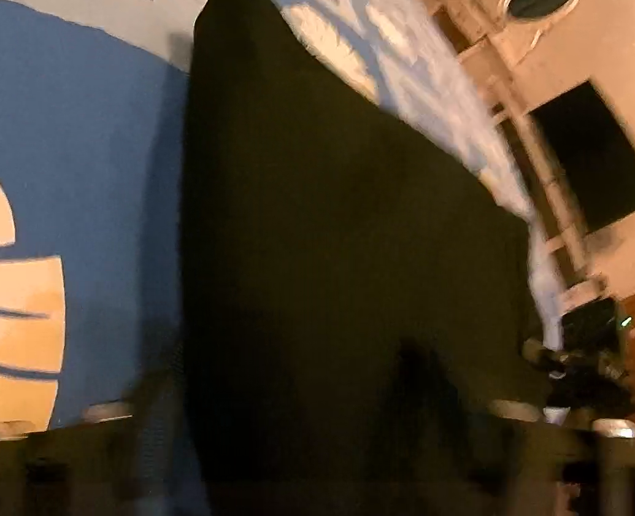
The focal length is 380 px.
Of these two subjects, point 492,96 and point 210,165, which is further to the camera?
point 492,96

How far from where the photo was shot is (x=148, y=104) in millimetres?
135

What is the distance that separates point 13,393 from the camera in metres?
0.07

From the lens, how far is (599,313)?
0.30 m

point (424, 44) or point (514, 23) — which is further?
point (514, 23)

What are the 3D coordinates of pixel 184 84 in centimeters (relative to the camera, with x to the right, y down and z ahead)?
(-6.2, -8.1, 15.6)

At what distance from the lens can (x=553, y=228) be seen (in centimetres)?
163.9

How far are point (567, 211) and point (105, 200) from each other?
202.5 cm

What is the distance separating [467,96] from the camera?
878 mm

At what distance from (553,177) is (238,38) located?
1.98 m

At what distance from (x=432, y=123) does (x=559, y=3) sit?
9.143 ft

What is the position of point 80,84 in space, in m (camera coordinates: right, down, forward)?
(-0.091, -0.065, 0.112)

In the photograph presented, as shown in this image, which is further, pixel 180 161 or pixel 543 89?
pixel 543 89

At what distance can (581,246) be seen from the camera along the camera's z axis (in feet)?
5.01

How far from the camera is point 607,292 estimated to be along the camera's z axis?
5.141 feet

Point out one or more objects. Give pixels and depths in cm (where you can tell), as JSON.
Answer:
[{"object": "blue patterned bedspread", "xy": [78, 88], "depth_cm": 11.1}, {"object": "black pants", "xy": [341, 229]}, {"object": "dark screen", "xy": [591, 154], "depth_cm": 155.6}]

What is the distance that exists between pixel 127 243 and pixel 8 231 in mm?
40

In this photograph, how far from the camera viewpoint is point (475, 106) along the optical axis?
89.9 centimetres
